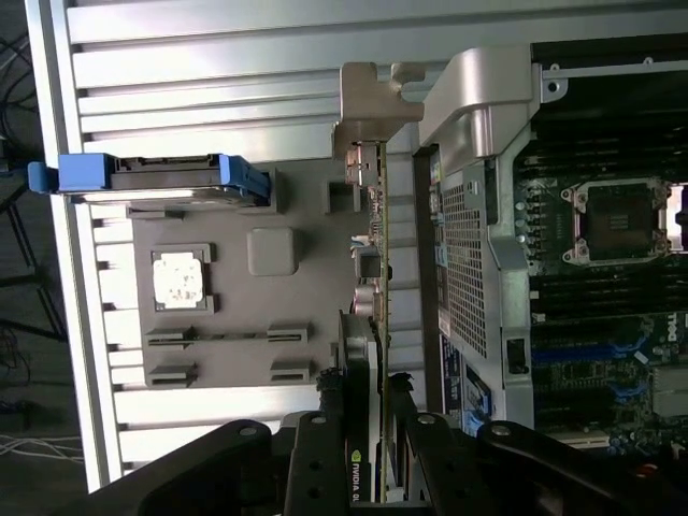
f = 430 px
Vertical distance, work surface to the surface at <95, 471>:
0.0 inches.
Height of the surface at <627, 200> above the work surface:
0.6 inches.
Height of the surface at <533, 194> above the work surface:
0.6 inches.
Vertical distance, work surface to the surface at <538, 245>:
0.6 inches.
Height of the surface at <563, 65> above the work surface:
6.5 inches.
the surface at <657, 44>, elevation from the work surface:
6.5 inches.
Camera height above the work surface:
15.5 inches.
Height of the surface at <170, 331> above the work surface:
0.9 inches.
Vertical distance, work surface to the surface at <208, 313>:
0.6 inches.
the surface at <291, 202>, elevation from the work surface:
0.0 inches.
